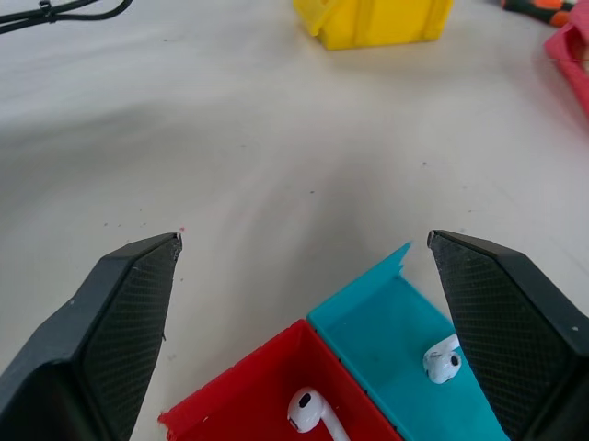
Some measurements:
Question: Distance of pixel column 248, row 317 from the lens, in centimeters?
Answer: Depth: 19.2 cm.

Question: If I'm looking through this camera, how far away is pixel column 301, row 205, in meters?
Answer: Its depth is about 0.246 m.

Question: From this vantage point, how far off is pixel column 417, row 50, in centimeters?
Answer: The depth is 39.9 cm.

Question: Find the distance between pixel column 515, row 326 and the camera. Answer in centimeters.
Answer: Maybe 6.8 cm.

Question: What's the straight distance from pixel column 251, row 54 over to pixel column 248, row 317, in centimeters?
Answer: That's roughly 29.2 cm.

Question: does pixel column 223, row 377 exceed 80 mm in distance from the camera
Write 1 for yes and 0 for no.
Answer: 1

